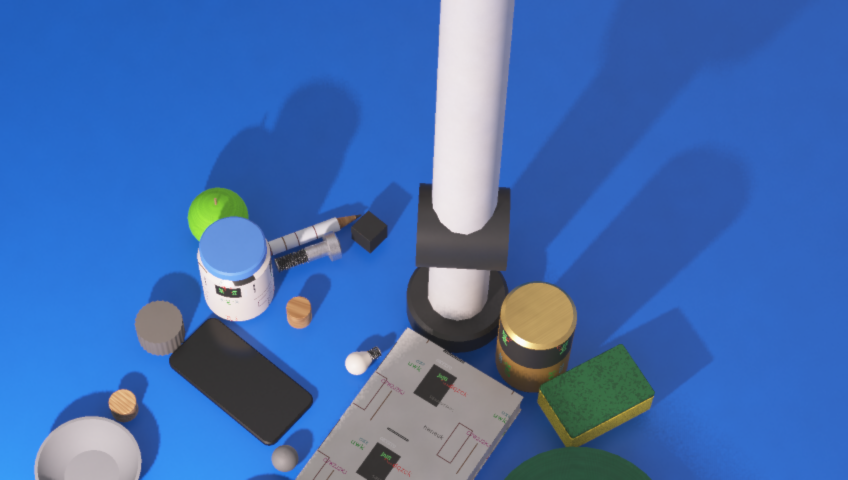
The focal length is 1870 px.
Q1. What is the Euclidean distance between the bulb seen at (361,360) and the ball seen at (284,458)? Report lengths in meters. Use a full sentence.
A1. The direct distance between the bulb seen at (361,360) and the ball seen at (284,458) works out to 0.13 m.

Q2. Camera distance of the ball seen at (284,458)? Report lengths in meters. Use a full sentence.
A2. The estimated depth of the ball seen at (284,458) from the camera is 1.82 m.

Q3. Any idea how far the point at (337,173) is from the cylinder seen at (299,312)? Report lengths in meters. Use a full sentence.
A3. The point at (337,173) and the cylinder seen at (299,312) sit about 0.18 m from each other.

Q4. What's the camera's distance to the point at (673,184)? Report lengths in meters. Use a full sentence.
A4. The point at (673,184) sits 2.00 m from the camera.

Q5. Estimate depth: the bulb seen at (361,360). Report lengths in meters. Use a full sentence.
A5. The z-distance from the camera to the bulb seen at (361,360) is 1.87 m.

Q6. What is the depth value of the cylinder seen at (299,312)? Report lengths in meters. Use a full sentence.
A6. Seen from the camera, the cylinder seen at (299,312) lies at a depth of 1.89 m.

